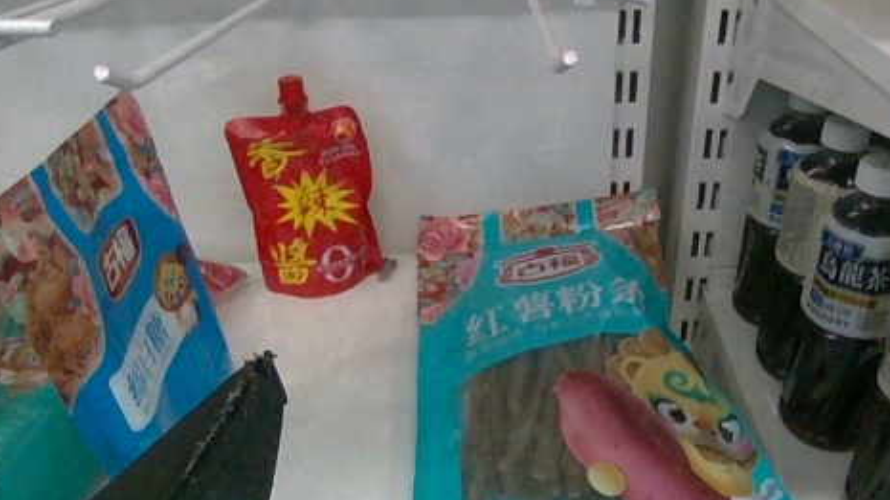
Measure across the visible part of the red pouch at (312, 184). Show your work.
Physical span ≈ 9.3 cm
Endpoints: (247, 202), (369, 169)
Span in the image = √((369 - 247)² + (202 - 169)²) = 126 px
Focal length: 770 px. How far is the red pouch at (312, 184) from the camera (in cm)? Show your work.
Depth = focal length · physical span / span in the image = 770 · 9.3 / 126 = 56.8 cm
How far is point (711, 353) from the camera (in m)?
0.678
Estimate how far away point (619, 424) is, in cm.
41.8
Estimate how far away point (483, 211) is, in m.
0.651
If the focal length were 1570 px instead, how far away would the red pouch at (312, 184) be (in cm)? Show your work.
Depth = focal length · physical span / span in the image = 1570 · 9.3 / 126 = 115.9 cm
